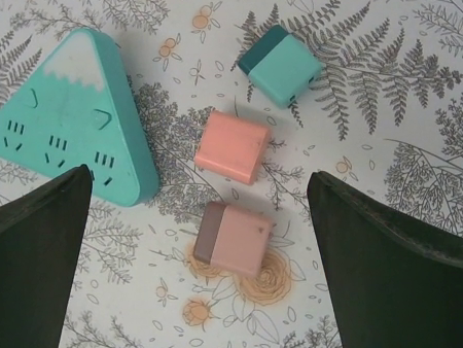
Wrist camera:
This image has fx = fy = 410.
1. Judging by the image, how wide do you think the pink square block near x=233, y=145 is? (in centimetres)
4.3 centimetres
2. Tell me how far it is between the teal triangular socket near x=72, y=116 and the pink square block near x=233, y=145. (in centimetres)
Straight line: 12.1 centimetres.
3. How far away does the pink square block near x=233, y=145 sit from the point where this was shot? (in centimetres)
Depth: 27.4 centimetres.
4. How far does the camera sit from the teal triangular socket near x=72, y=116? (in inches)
Roughly 11.7 inches from the viewpoint.
